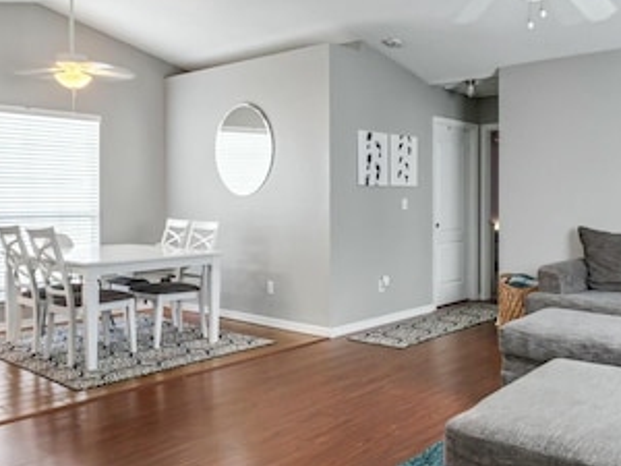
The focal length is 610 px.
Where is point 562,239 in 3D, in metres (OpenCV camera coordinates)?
(2.20, 0.05, 5.01)

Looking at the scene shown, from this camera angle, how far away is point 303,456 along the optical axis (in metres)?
2.80

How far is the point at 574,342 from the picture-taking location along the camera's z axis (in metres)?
2.90

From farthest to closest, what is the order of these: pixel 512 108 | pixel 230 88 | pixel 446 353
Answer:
pixel 230 88 → pixel 512 108 → pixel 446 353

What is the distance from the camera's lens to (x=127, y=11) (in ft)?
19.1

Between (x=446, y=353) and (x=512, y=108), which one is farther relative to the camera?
(x=512, y=108)

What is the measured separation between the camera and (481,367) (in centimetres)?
407

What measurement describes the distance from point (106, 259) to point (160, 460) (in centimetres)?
196

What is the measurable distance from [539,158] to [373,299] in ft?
6.56

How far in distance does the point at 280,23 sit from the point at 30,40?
2.31 metres

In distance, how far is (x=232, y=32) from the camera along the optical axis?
5769 millimetres

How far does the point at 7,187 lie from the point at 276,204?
234 cm

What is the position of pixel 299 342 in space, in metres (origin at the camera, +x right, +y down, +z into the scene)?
(-0.05, 0.90, 5.11)

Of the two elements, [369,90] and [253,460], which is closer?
[253,460]

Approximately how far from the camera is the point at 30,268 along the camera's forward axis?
4.91 meters

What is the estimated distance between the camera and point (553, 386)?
1.99 m

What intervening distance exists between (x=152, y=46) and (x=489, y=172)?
12.5 ft

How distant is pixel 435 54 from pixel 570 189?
175cm

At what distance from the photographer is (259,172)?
6.06 metres

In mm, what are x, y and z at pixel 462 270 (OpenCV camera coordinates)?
(1788, 434, 6897)

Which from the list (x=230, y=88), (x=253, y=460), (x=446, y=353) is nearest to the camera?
(x=253, y=460)

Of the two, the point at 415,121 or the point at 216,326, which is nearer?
the point at 216,326

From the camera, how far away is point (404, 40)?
5352 millimetres
